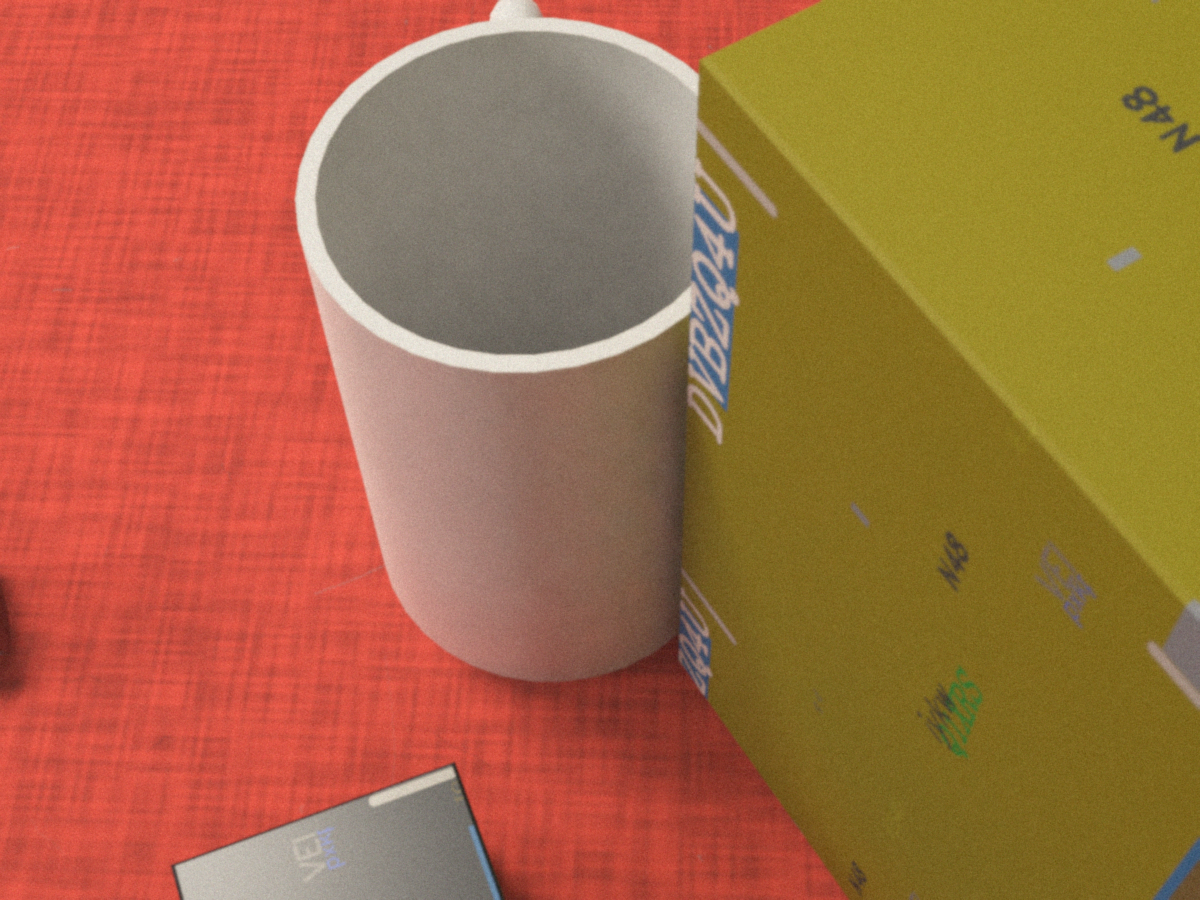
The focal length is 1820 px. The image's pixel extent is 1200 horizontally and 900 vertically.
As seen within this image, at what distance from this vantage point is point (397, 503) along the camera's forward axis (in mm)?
318

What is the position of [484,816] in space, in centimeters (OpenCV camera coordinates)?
(-2.2, 6.9, 34.3)

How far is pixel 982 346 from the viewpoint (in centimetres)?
19.3

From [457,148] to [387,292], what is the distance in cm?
3.1

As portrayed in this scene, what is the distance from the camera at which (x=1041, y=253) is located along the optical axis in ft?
0.654

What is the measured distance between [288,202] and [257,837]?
0.567 ft

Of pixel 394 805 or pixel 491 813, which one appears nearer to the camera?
pixel 394 805

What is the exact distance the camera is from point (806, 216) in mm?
211

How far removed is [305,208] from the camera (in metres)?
0.282

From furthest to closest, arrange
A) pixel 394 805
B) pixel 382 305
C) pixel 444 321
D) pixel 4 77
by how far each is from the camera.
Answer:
pixel 4 77
pixel 444 321
pixel 382 305
pixel 394 805

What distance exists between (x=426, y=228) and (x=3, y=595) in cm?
11.9

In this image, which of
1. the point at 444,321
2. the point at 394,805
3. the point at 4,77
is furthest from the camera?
the point at 4,77

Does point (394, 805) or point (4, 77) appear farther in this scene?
point (4, 77)

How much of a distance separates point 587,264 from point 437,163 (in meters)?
0.044

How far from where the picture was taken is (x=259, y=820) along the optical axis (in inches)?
13.52

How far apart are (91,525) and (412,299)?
89 millimetres

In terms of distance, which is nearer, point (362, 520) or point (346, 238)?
point (346, 238)

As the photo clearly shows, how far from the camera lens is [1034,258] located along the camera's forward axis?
7.83 inches

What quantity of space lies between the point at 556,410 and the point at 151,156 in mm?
196

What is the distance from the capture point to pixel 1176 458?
185 mm

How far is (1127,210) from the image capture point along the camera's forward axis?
0.663 ft

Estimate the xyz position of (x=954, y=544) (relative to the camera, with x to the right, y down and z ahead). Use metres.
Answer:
(0.042, 0.011, 0.218)

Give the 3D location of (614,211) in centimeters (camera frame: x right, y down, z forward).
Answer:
(0.3, -4.4, 33.7)
